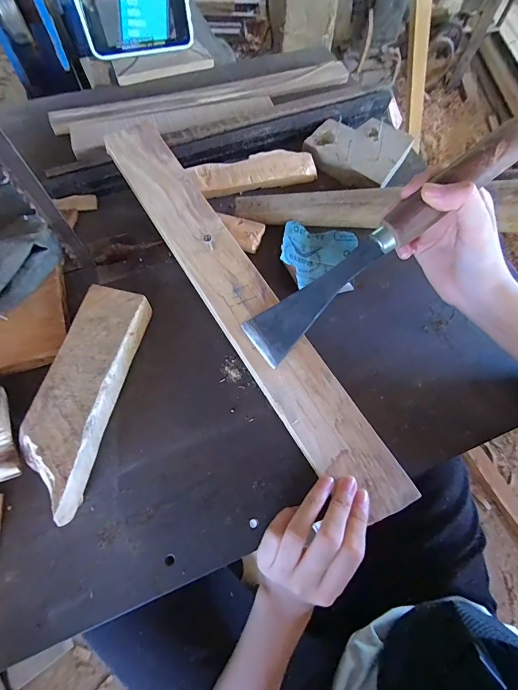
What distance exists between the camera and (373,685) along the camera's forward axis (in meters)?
0.35

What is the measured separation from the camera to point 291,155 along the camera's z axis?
427mm

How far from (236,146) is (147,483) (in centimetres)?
40.9

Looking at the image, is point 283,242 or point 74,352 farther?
point 283,242

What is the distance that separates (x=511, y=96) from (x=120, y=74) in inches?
77.46

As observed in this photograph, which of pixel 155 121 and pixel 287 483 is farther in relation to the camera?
pixel 155 121

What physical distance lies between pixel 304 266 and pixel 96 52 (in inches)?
18.62

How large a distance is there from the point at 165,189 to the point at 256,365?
0.714 ft

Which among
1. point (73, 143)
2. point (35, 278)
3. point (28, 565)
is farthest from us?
point (73, 143)

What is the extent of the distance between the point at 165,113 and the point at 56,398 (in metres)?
0.41

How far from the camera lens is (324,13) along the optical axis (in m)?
0.92

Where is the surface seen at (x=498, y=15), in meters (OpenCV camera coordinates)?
(1.083, -1.487, 1.539)

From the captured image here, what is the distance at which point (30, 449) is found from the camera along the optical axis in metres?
0.27

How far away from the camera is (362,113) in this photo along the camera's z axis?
482 millimetres

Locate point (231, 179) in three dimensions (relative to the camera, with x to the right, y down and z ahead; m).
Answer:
(-0.033, -0.201, 0.416)

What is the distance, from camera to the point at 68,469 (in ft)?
0.84

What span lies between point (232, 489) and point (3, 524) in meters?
0.18

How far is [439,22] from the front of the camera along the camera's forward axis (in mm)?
1519

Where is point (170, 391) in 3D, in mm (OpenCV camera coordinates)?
(-84, 44, 323)

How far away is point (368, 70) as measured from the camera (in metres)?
1.17

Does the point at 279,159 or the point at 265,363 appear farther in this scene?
the point at 279,159

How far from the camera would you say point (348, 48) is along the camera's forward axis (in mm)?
1153

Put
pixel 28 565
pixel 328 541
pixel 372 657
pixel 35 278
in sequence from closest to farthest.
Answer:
pixel 328 541, pixel 28 565, pixel 35 278, pixel 372 657
